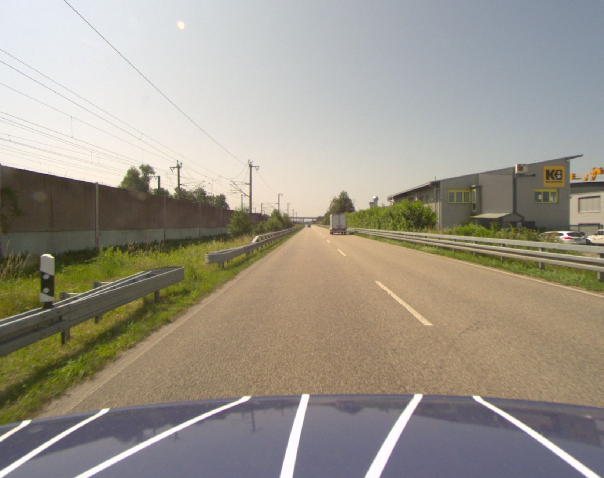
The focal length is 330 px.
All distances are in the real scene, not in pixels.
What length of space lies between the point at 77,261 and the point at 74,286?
5372mm

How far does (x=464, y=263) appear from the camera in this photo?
1290 centimetres

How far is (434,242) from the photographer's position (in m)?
17.3

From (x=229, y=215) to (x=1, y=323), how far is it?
36.0 m

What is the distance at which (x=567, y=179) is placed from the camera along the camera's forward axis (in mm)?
31416

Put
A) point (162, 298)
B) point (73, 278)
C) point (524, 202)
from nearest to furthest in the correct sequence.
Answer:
point (162, 298)
point (73, 278)
point (524, 202)

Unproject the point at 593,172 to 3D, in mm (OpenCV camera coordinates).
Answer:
(65451, -14917, 73690)

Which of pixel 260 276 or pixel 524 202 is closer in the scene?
pixel 260 276

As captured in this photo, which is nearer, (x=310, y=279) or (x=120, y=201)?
(x=310, y=279)

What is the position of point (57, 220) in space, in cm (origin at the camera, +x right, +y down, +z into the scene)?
(-974, -77, 1342)

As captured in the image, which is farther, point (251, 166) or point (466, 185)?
point (251, 166)

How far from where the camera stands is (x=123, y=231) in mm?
18088

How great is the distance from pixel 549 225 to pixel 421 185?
12.3 metres

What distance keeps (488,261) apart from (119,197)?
17.7 m

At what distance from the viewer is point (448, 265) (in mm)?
12368

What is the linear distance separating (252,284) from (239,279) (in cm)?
121

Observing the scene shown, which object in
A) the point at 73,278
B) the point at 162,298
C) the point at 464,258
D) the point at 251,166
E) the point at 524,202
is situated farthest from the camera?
the point at 251,166

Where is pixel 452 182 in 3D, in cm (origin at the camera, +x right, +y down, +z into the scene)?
(1449, -544, 3178)

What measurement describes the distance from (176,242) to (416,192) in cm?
2647

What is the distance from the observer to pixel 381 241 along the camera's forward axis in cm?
2768

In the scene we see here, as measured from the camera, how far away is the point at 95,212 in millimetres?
15713

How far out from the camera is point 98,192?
15860 millimetres

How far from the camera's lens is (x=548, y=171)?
103ft
